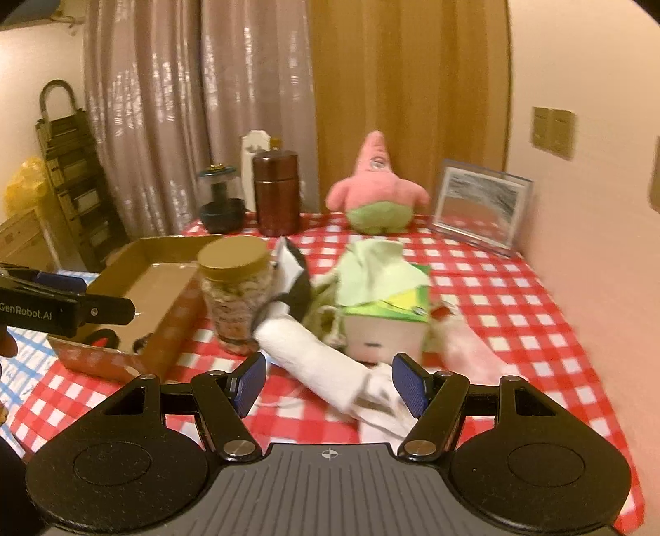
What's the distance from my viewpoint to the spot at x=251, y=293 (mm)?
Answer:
357 millimeters
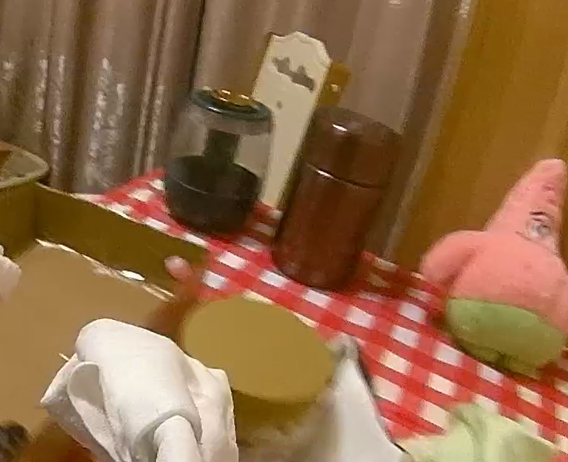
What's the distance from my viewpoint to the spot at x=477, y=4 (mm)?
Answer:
646 millimeters
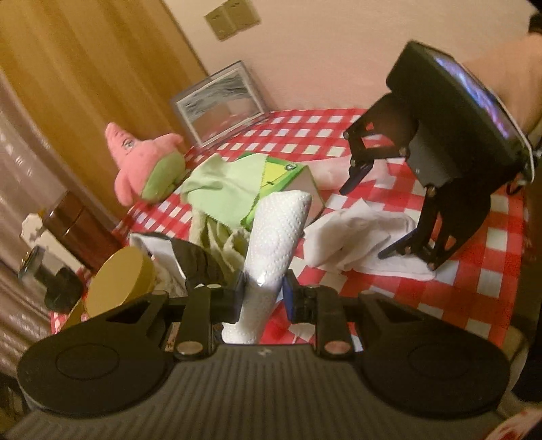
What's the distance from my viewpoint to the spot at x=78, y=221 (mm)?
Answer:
435 millimeters
